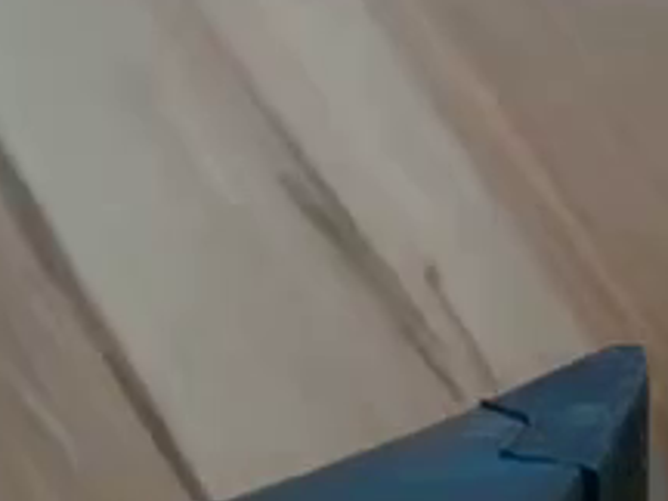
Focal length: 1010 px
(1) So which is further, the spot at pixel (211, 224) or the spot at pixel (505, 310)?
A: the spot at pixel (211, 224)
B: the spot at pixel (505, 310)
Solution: A: the spot at pixel (211, 224)
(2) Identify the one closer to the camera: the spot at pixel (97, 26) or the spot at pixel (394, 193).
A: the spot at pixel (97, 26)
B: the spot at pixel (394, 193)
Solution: B: the spot at pixel (394, 193)
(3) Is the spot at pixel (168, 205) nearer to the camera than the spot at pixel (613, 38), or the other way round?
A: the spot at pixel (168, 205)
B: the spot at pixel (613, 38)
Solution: B: the spot at pixel (613, 38)
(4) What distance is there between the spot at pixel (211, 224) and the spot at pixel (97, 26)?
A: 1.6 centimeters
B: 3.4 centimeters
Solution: B: 3.4 centimeters
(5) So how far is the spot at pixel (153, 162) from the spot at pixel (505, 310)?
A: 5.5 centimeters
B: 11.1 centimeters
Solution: A: 5.5 centimeters
